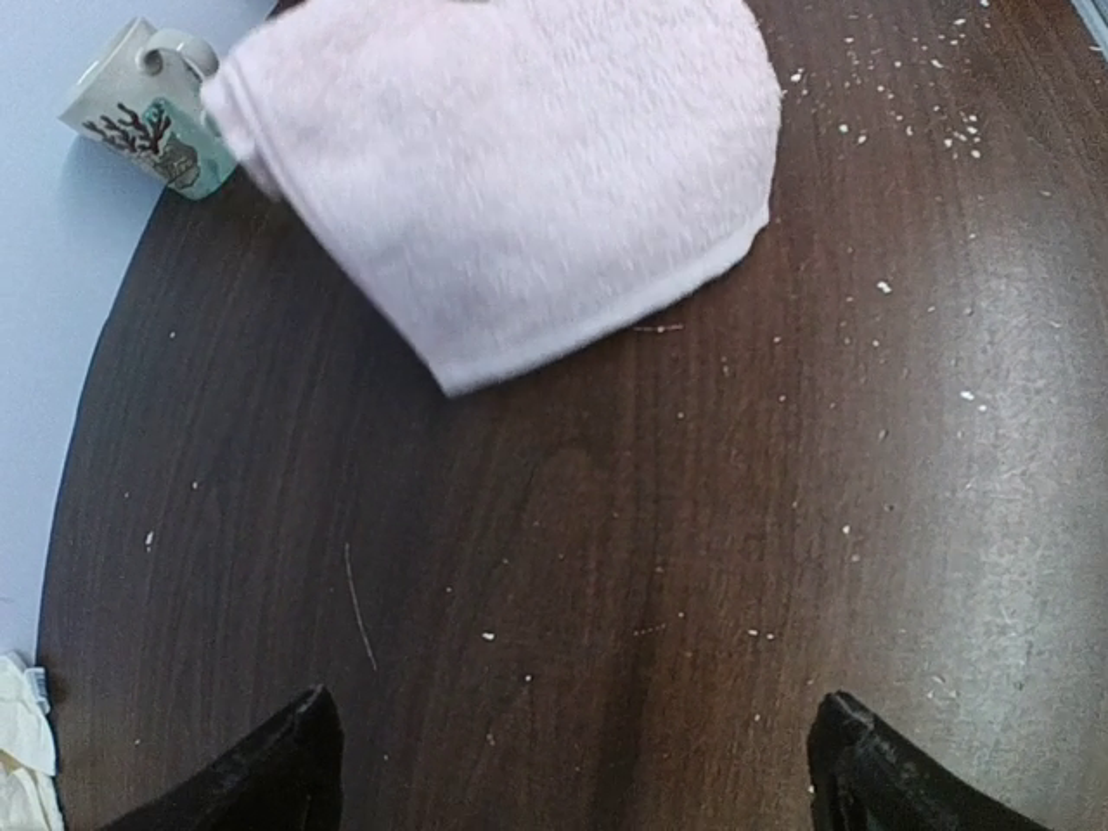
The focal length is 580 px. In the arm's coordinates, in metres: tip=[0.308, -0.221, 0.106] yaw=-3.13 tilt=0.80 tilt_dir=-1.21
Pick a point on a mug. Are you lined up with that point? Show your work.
Mug: pixel (132, 103)
Where the gripper would land if lowered straight down: (675, 680)
Error right in the image ≈ -0.301 m
Error up in the image ≈ 0.313 m
Image right, in the arm's axes = (cos(yaw), sin(yaw)) = (cos(-3.13), sin(-3.13)) = (-1.000, -0.012)
Image up, in the arm's axes = (-sin(yaw), cos(yaw)) = (0.012, -1.000)
Move = error right · image right + error up · image up = -0.301 · (-1.000, -0.012) + 0.313 · (0.012, -1.000) = (0.305, -0.309) m
New position = tip + move = (0.308, -0.221) + (0.305, -0.309) = (0.613, -0.530) m
Length of the move = √(0.305² + (-0.309)²) = 0.434 m
Lined up (within 0.02 m)? 0.434 ≥ 0.02, so no
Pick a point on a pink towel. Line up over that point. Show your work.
Pink towel: pixel (525, 172)
Where the gripper would land if lowered straight down: (675, 680)
Error right in the image ≈ -0.027 m
Error up in the image ≈ 0.156 m
Image right, in the arm's axes = (cos(yaw), sin(yaw)) = (cos(-3.13), sin(-3.13)) = (-1.000, -0.012)
Image up, in the arm's axes = (-sin(yaw), cos(yaw)) = (0.012, -1.000)
Move = error right · image right + error up · image up = -0.027 · (-1.000, -0.012) + 0.156 · (0.012, -1.000) = (0.029, -0.156) m
New position = tip + move = (0.308, -0.221) + (0.029, -0.156) = (0.337, -0.377) m
Length of the move = √(0.029² + (-0.156)²) = 0.159 m
Lined up to begin with (within 0.02 m)? 0.159 ≥ 0.02, so no
